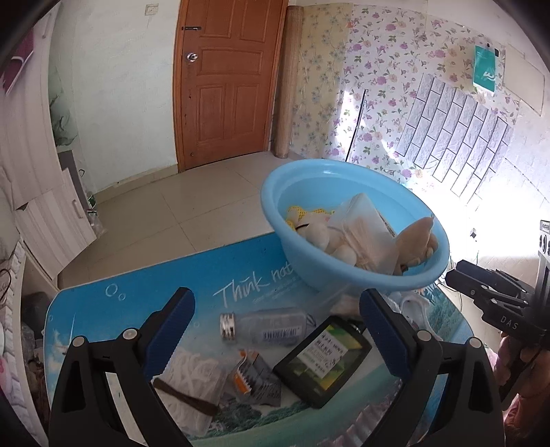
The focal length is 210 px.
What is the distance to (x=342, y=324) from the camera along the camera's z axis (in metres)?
0.192

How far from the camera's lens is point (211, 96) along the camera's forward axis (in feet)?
4.115

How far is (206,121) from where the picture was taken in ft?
4.494

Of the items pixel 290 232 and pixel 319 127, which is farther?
pixel 319 127

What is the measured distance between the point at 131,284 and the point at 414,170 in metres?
1.425

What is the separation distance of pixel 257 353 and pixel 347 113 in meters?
1.536

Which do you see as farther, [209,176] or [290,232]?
[209,176]

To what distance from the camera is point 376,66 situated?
93.4cm

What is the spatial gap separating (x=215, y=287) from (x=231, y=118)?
5.242 ft

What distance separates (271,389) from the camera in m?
0.137

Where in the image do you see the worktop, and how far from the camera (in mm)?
[138, 298], 206 mm

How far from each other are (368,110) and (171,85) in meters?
1.313

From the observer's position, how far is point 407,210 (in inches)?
11.46

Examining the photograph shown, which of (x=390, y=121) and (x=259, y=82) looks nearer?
(x=390, y=121)

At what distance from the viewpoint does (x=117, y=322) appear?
17.6cm

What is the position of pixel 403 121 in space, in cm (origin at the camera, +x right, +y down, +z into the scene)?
(78.0, -66.7, 99.8)

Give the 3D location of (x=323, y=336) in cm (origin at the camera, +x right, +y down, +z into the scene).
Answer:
(4.5, 10.2, 18.2)

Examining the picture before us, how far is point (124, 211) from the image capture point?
3.583ft
